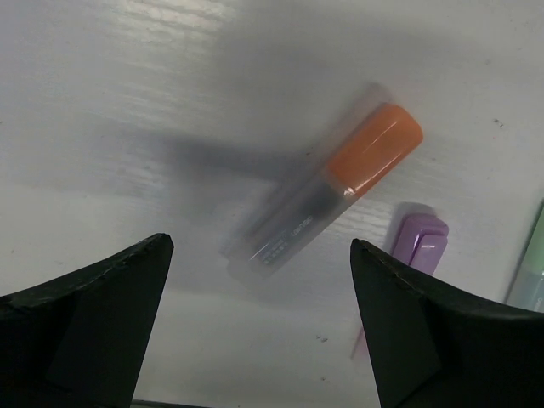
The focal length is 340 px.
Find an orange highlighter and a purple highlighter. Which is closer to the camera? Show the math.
Orange highlighter: at (389, 133), depth ≈ 15.4 cm
Purple highlighter: at (422, 241), depth ≈ 17.7 cm
Comparison: 15.4 < 17.7
Answer: orange highlighter
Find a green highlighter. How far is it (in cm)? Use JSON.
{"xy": [525, 295], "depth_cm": 20.6}
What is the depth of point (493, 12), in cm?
14.2
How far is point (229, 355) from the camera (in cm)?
22.1
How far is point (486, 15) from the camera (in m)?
0.14
